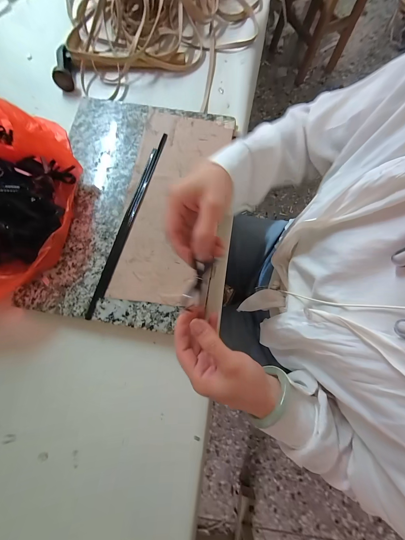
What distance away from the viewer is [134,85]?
15.82 inches

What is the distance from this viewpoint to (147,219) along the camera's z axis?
0.32 metres

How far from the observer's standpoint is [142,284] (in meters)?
0.30

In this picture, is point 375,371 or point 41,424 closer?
point 375,371

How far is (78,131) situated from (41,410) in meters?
0.45

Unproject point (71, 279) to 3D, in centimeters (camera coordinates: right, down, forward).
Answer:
(-19.3, 1.4, 30.0)

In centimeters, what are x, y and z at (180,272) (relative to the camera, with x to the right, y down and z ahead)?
(-3.3, 0.3, 30.5)

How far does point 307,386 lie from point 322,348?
3.40 inches

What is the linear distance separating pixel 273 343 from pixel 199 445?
6.77 inches

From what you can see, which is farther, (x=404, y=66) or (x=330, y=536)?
(x=330, y=536)

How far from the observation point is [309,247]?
11.10 inches

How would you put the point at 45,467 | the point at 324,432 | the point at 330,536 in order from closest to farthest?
the point at 324,432, the point at 45,467, the point at 330,536

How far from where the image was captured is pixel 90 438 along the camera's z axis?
0.963 feet

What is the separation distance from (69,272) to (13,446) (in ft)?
0.79

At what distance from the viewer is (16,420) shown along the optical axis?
0.29 m

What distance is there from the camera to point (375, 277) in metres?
0.20

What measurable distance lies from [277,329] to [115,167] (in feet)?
1.18

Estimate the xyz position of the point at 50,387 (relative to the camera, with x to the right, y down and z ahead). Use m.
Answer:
(-0.241, 0.186, 0.322)

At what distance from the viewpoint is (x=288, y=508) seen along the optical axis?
2.931 ft

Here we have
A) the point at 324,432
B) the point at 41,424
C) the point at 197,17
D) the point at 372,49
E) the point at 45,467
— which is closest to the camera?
the point at 324,432

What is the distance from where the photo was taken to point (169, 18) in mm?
418

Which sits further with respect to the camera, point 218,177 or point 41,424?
point 41,424

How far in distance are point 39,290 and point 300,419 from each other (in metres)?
0.38
